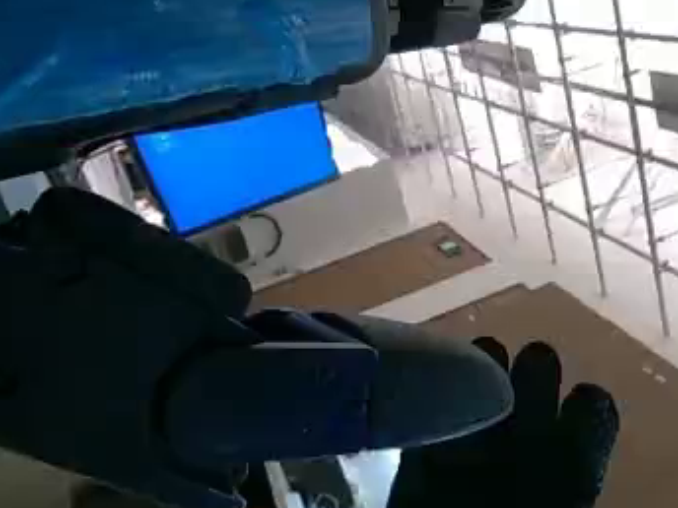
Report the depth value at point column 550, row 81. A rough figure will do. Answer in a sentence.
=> From where the picture was taken, point column 550, row 81 is about 4.0 m away.
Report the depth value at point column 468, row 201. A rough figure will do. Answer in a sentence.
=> From where the picture was taken, point column 468, row 201 is about 4.8 m away.
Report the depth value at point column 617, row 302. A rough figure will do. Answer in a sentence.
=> From where the picture was taken, point column 617, row 302 is about 3.6 m away.
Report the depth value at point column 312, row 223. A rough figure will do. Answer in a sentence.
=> From where the picture was taken, point column 312, row 223 is about 4.1 m away.
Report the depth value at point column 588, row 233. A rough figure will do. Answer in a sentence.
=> From where the picture was taken, point column 588, row 233 is about 4.1 m away.
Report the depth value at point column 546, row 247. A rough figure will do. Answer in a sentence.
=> From where the picture was taken, point column 546, row 247 is about 4.2 m away.
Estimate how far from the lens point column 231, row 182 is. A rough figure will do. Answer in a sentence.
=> Measured from the camera, point column 231, row 182 is 1.4 m away.
